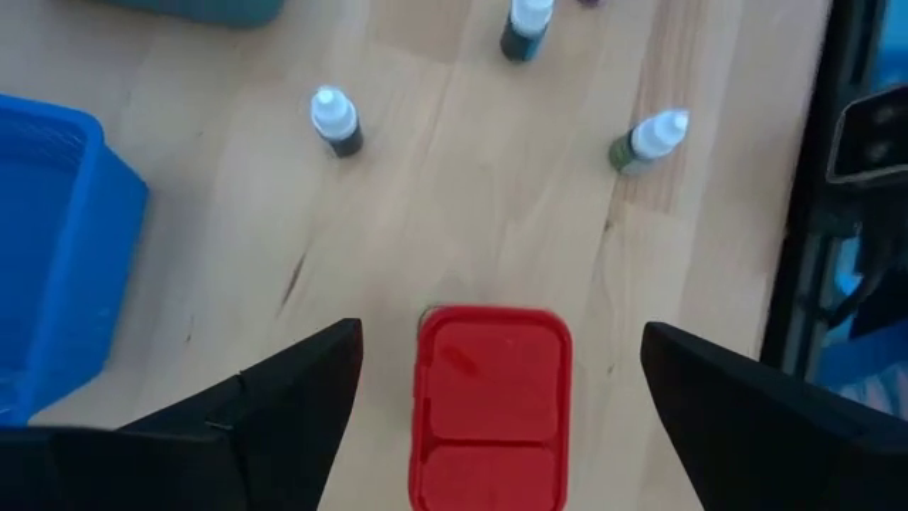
Question: wrist cam says up or down from the gripper axis for the red tin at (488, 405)?
A. down
B. up
Answer: A

